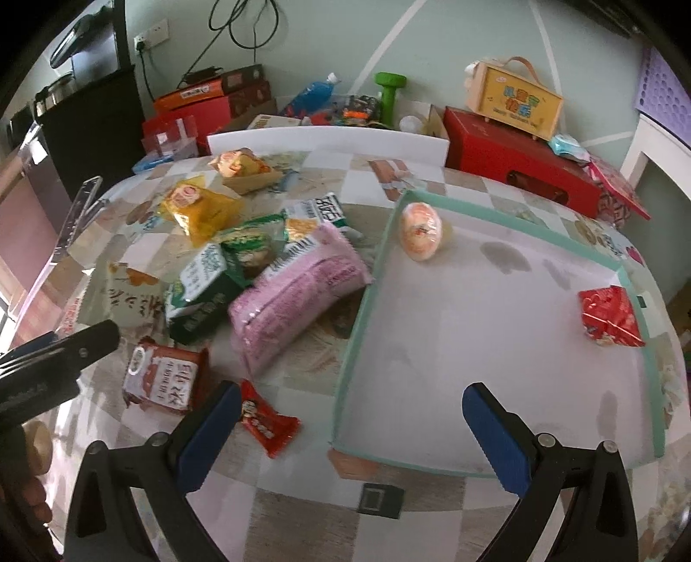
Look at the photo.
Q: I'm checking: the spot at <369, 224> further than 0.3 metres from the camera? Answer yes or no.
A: No
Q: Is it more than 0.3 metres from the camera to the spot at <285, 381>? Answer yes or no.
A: No
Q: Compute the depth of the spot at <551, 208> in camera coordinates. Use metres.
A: 0.292 metres
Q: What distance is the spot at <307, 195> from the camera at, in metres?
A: 0.280 metres
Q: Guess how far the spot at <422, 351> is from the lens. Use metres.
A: 0.173 metres
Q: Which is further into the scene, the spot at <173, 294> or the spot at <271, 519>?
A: The spot at <173, 294>
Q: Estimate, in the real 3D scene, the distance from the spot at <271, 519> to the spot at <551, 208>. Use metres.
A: 0.473 metres
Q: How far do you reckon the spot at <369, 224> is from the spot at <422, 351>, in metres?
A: 0.140 metres
